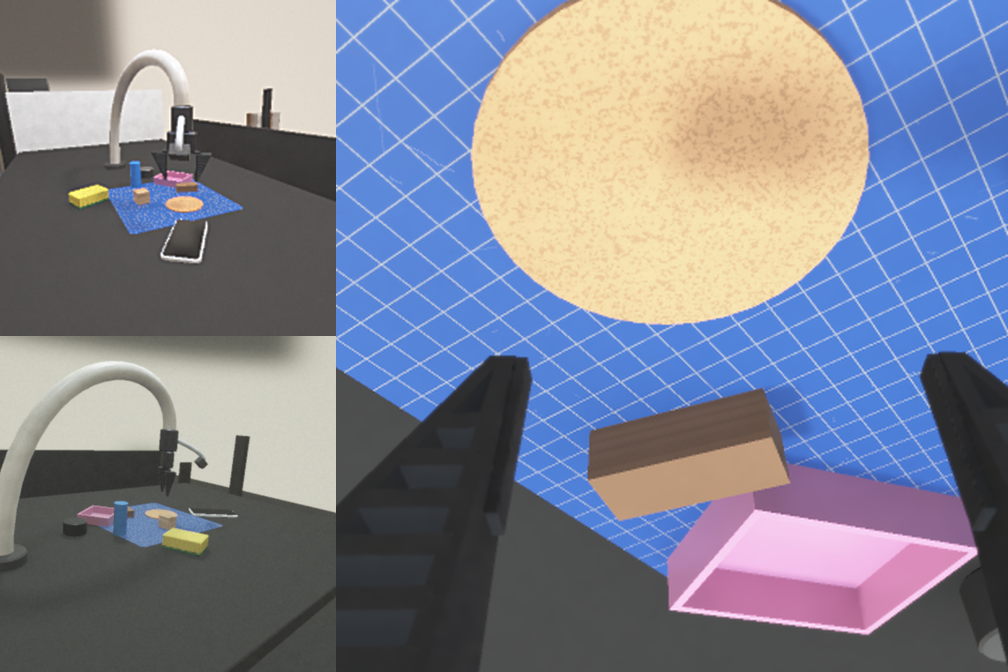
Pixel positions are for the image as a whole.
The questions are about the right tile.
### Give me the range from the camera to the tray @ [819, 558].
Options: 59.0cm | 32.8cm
32.8cm

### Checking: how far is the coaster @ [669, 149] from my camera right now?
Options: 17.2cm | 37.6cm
17.2cm

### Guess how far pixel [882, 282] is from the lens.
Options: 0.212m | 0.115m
0.212m

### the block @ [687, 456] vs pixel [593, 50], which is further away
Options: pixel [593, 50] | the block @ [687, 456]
the block @ [687, 456]

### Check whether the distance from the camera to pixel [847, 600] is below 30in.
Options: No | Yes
Yes

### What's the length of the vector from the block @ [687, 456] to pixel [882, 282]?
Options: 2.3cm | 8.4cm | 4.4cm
8.4cm

